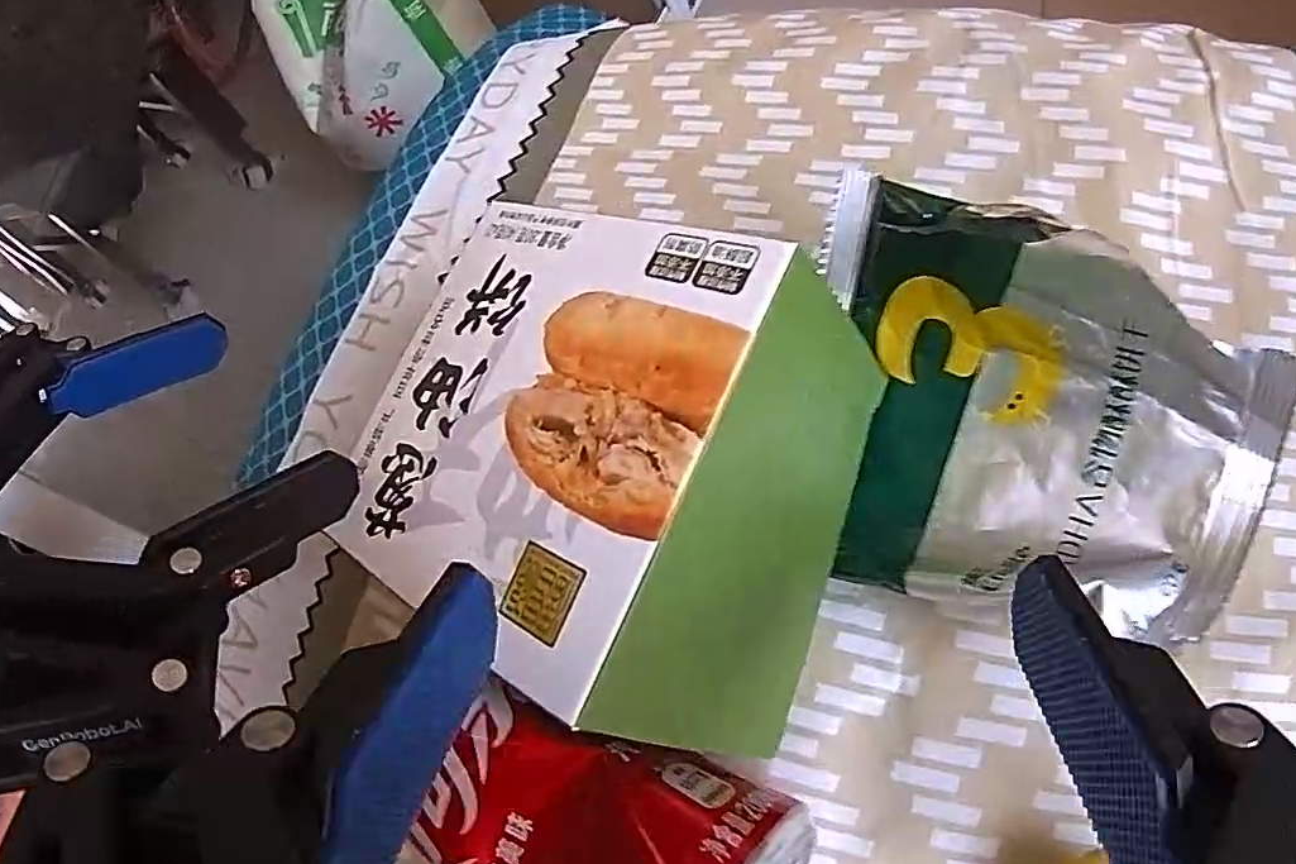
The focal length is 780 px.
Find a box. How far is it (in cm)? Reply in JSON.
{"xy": [621, 418], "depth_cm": 14.2}
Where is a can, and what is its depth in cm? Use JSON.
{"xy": [635, 863], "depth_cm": 12.2}
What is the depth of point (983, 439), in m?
0.185
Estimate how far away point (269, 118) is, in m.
1.356
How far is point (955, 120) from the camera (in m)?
0.241
